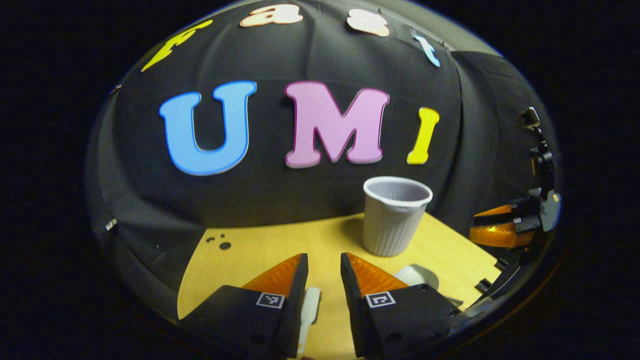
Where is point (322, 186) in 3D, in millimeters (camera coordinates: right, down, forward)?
(11, 9, 462)

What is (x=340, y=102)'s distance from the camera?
1.116 ft

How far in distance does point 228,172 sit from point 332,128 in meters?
0.292

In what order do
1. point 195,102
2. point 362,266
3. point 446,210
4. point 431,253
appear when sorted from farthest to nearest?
point 446,210
point 431,253
point 195,102
point 362,266

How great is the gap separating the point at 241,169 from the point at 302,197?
19.9 cm

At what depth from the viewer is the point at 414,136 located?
0.445 metres

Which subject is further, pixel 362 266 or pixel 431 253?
pixel 431 253

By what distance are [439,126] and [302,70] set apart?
53.0cm

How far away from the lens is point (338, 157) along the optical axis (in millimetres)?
413

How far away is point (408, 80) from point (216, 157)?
0.605m

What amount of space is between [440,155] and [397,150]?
0.263 meters

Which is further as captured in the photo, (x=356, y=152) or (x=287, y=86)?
(x=356, y=152)

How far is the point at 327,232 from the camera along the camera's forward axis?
51.3 cm

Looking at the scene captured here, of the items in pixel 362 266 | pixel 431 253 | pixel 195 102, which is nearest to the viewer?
pixel 362 266

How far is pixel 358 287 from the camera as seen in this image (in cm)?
7.2

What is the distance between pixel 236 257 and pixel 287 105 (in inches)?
18.89

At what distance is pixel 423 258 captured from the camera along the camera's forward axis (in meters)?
0.348

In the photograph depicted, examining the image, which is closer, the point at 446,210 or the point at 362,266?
the point at 362,266

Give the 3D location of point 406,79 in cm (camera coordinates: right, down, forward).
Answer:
(27.5, -37.1, 34.1)

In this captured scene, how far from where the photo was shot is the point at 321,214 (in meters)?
0.519

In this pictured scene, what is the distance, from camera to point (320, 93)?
0.317 m

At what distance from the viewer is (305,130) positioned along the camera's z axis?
1.178 feet

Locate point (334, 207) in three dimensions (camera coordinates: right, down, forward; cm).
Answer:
(5.2, 9.0, 51.8)
